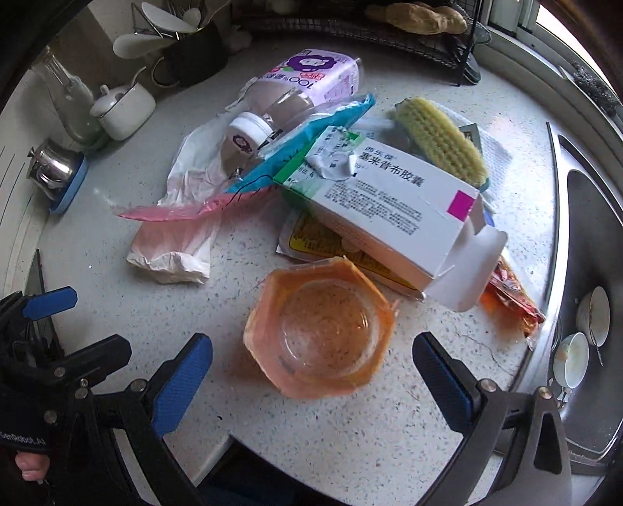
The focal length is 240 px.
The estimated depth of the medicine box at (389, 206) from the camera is 0.10 m.
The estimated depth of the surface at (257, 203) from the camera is 0.15 m.
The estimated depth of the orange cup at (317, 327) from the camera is 0.12 m.
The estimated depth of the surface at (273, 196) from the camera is 0.15 m.
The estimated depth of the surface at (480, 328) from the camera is 0.11 m.
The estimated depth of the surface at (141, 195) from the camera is 0.17 m.
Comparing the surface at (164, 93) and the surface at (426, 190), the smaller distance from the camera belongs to the surface at (426, 190).
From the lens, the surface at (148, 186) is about 0.18 m away.
